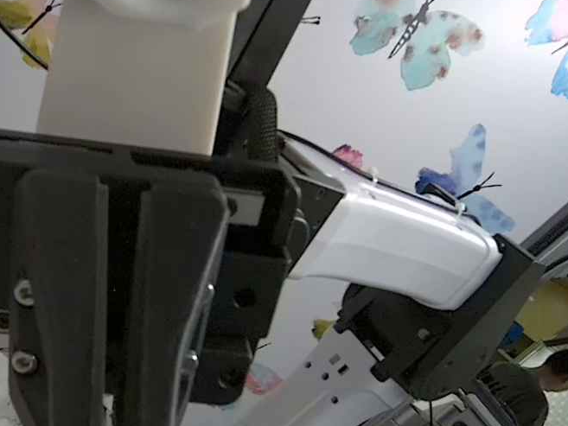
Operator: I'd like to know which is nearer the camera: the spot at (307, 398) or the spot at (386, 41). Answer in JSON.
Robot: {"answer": "spot at (307, 398)"}
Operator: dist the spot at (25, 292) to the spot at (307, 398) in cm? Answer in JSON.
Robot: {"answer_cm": 37.8}
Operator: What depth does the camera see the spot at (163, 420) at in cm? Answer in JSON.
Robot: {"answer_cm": 9.6}
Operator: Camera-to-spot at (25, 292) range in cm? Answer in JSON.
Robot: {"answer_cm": 11.3}
